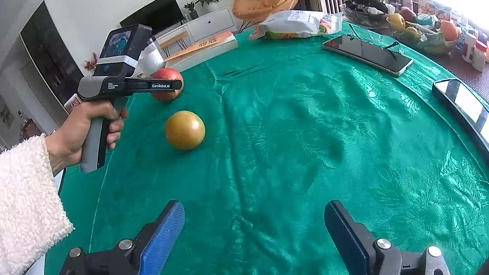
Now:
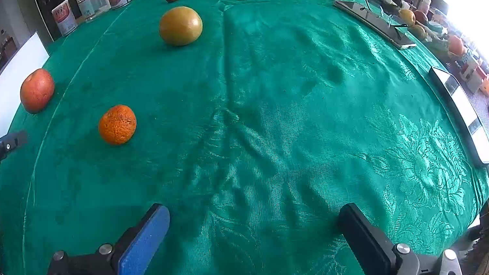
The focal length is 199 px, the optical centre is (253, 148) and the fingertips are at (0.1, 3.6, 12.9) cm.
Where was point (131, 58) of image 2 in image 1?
[150, 164]
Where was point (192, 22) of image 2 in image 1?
[193, 126]
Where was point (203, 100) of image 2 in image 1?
[221, 209]
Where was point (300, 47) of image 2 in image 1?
[298, 125]
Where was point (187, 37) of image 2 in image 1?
[193, 141]
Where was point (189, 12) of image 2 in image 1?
[188, 116]
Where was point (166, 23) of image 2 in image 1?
[171, 132]
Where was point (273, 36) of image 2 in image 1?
[271, 118]
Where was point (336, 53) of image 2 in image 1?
[334, 119]
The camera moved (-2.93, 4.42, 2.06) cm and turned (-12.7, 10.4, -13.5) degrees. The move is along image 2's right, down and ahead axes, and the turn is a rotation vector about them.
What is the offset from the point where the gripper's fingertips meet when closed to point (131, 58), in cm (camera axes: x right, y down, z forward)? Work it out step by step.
Match in image 1: (150, 164)
Lens distortion: too large to triangulate
Depth by eye ≈ 19.7 cm
Right of the camera ≈ -15.3 cm
Down from the camera ≈ -11.3 cm
Offset = (right, down, depth) - fingertips = (-15.3, -11.3, 19.7) - (0.1, 3.6, 12.9) = (-15.4, -14.9, 6.8) cm
Between the fingers? no
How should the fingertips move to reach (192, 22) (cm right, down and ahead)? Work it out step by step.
Match in image 1: (193, 126)
Lens distortion: too large to triangulate
Depth by eye ≈ 17.5 cm
Right of the camera ≈ -6.4 cm
Down from the camera ≈ -13.5 cm
Offset = (right, down, depth) - fingertips = (-6.4, -13.5, 17.5) - (0.1, 3.6, 12.9) = (-6.5, -17.1, 4.6) cm
Between the fingers? no
